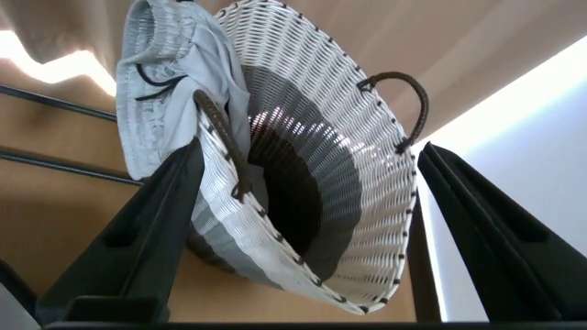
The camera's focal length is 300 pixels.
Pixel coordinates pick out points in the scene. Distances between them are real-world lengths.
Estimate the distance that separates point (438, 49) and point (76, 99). Approximately 90.0 cm.
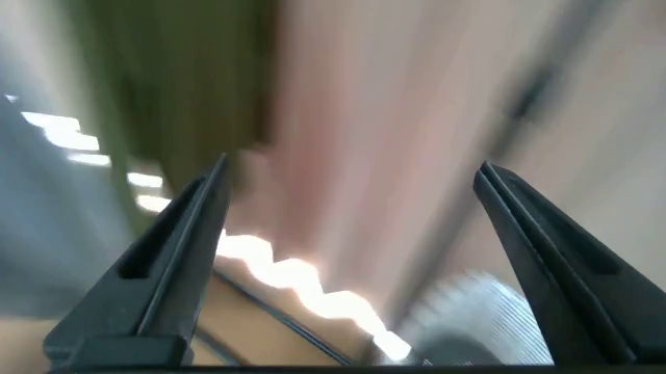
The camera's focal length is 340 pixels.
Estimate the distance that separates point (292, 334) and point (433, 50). Approximately 70.9 cm.
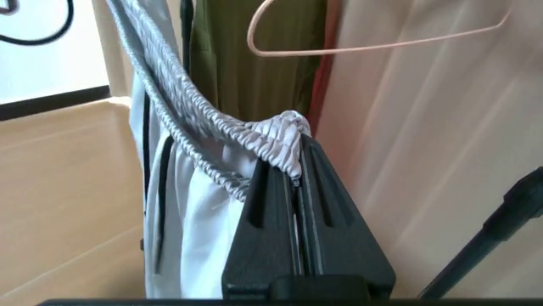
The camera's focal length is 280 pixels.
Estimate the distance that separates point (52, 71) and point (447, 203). Approximately 184.8 cm.
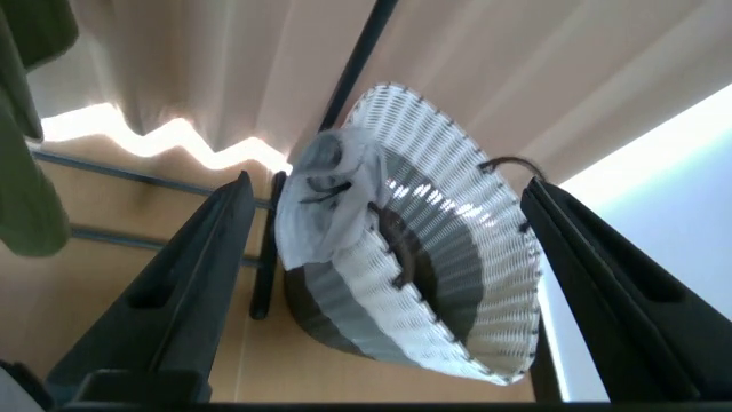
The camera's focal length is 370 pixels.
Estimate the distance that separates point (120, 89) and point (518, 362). Approximately 91.9 cm.
